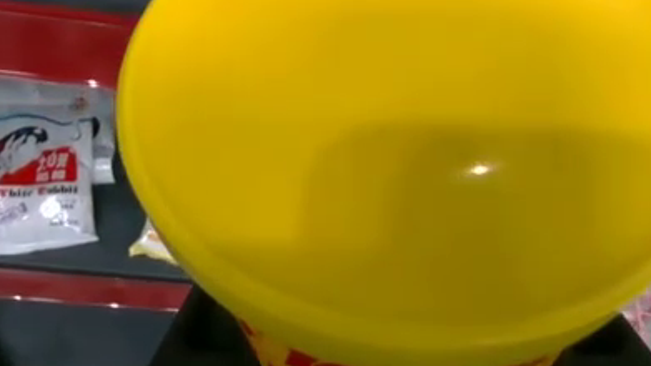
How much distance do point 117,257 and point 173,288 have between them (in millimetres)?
76

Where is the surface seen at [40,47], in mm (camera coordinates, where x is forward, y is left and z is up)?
(286, 145, 69)

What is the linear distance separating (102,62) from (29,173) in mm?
421

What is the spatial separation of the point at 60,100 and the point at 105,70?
1.457ft

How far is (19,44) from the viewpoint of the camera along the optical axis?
11.25 inches

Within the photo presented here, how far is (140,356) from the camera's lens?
96.5 centimetres

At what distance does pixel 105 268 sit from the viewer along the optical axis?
2.081ft

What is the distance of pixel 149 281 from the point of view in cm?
63.4

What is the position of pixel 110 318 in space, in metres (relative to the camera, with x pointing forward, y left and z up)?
(0.993, 0.391, -0.249)

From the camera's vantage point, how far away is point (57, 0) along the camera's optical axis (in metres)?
0.276

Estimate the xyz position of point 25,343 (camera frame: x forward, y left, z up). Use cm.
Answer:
(96.3, 52.9, -28.5)

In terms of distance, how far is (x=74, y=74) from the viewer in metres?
0.295

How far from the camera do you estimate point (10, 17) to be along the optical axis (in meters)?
0.278

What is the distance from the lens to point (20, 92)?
677 mm

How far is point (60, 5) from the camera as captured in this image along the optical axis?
276 millimetres
